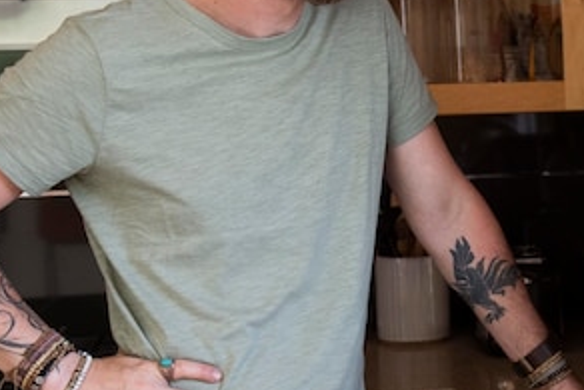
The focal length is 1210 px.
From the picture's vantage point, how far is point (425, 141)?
174cm

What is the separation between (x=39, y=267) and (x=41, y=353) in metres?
1.15

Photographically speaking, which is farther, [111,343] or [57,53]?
[111,343]

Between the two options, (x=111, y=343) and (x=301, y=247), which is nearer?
(x=301, y=247)

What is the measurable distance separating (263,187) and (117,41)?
25 cm

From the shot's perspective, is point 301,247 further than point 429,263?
No

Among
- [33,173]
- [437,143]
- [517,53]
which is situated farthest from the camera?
[517,53]

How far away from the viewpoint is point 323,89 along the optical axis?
159 cm

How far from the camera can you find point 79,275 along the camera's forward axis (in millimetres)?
2604

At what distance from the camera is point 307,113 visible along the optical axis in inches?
61.9

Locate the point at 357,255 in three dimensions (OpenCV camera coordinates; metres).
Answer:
(0.08, 0.08, 1.57)

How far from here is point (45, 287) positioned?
2.61 m

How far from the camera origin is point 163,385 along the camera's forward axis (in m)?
1.47

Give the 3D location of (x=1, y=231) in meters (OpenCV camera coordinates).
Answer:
(-0.60, 0.07, 2.60)

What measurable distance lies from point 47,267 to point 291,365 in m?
1.19

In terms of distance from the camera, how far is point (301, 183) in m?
1.55

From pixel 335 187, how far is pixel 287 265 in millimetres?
122

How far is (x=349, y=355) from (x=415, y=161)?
1.06 ft

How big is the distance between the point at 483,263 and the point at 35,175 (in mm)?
659

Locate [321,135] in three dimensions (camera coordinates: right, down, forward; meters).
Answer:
(0.04, -0.08, 1.57)

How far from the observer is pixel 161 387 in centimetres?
147

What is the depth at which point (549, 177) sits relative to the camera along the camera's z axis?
259 centimetres

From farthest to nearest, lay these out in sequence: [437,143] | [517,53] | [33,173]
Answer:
[517,53]
[437,143]
[33,173]
